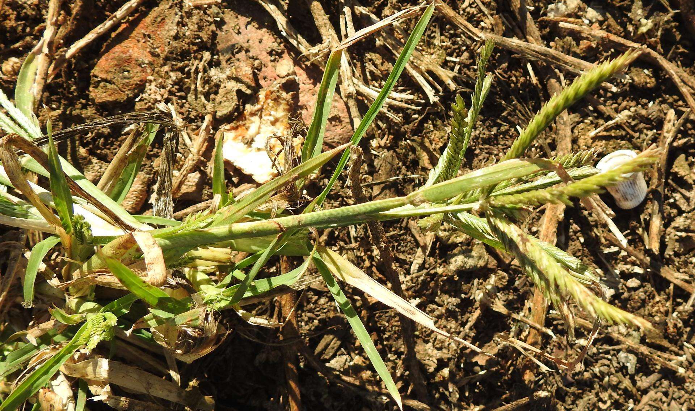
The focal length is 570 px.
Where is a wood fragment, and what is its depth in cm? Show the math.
Pixel: (661, 176)
Opposite edges: (654, 254), (672, 108)
Apparent size = sqrt((672 - 654)^2 + (254 - 108)^2) = 147 px
Physical size ≈ 4.5 cm
Depth = focal length * physical size / apparent size = 570 * 4.5 / 147 = 17.4 cm
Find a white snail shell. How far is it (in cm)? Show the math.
Pixel: (628, 186)
Opposite edges: (613, 151), (636, 206)
Apparent size = sqrt((636 - 613)^2 + (206 - 151)^2) = 60 px
Physical size ≈ 1.8 cm
Depth = focal length * physical size / apparent size = 570 * 1.8 / 60 = 17.1 cm
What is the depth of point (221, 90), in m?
0.163
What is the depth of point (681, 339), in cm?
17.0
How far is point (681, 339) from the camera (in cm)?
17.0
